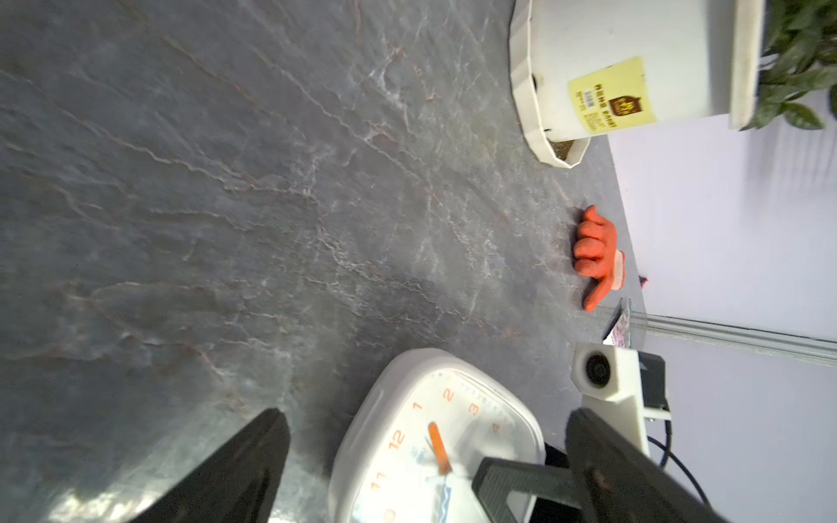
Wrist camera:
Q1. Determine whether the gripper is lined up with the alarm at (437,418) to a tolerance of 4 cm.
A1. Nope

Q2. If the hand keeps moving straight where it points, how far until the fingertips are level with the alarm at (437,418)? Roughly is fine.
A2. 4 cm

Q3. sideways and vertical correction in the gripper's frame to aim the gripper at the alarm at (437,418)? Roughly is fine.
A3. Right by 1 cm and down by 6 cm

